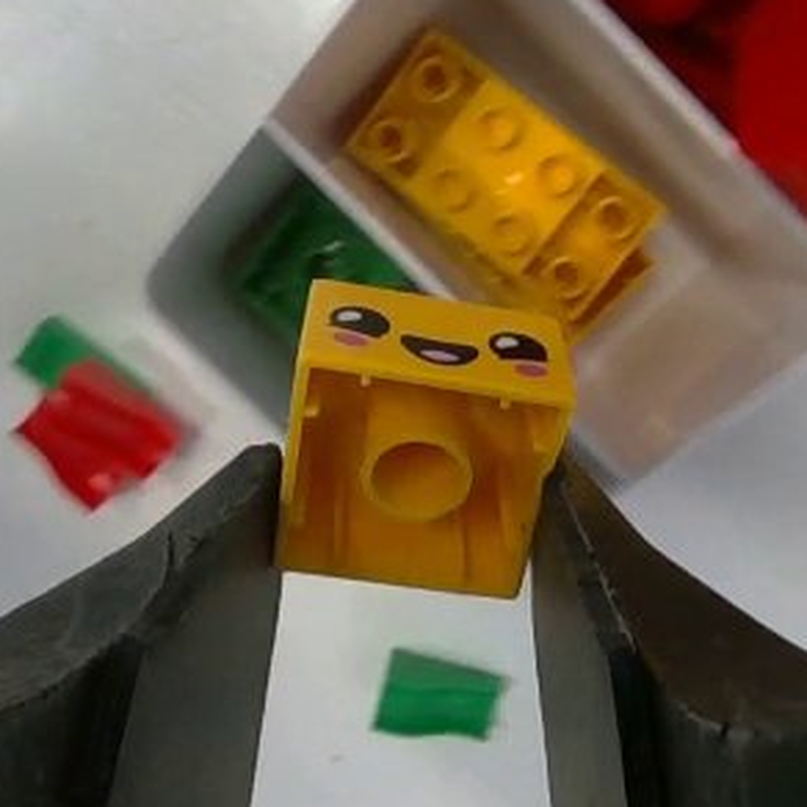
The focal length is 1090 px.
To land on the green brick at (432, 697), should the yellow smiley-face brick at (432, 402) move up or down on screen? Format: JSON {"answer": "down"}
Judging by depth from the camera, is the green brick at (432, 697) farther or closer than the yellow smiley-face brick at (432, 402)? Format: JSON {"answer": "farther"}
In this gripper camera view, is the yellow smiley-face brick at (432, 402) narrow enough to fit between fingers that open to 0.06 meters? Format: JSON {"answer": true}
